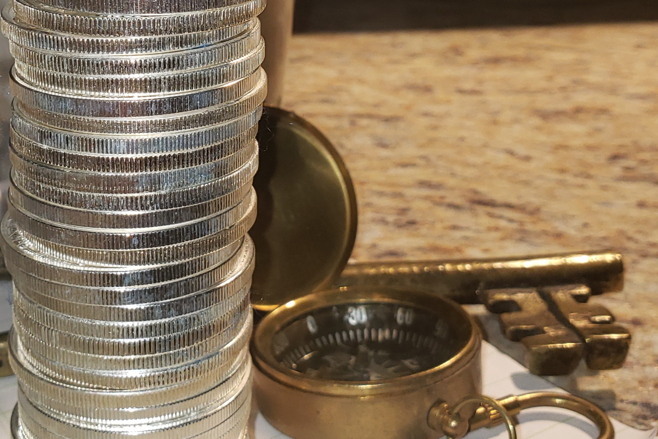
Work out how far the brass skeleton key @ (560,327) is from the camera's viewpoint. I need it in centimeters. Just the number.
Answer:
34.9
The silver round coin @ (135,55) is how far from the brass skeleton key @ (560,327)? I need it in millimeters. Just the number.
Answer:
121
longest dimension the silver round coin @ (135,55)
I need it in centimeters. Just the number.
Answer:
3.7
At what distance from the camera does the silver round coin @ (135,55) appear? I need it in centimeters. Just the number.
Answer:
27.6
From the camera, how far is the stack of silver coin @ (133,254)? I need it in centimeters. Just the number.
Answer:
28.0
